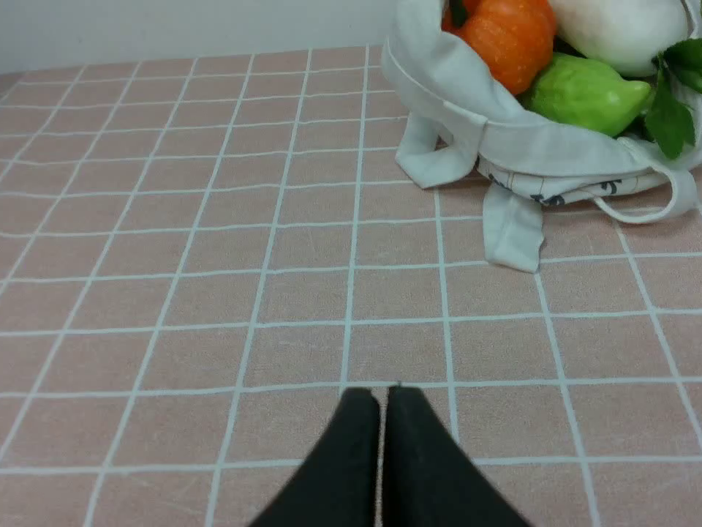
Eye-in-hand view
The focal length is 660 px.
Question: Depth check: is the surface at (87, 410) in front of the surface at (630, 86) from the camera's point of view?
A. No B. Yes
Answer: B. Yes

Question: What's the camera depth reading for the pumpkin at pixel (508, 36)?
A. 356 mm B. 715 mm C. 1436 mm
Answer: A. 356 mm

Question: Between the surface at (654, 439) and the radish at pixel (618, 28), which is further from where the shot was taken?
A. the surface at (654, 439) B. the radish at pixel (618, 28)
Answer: B. the radish at pixel (618, 28)

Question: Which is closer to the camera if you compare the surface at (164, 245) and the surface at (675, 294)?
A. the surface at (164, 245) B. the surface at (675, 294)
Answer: B. the surface at (675, 294)

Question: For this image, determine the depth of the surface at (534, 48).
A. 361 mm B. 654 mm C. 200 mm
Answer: A. 361 mm

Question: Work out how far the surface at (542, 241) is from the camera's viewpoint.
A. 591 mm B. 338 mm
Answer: B. 338 mm

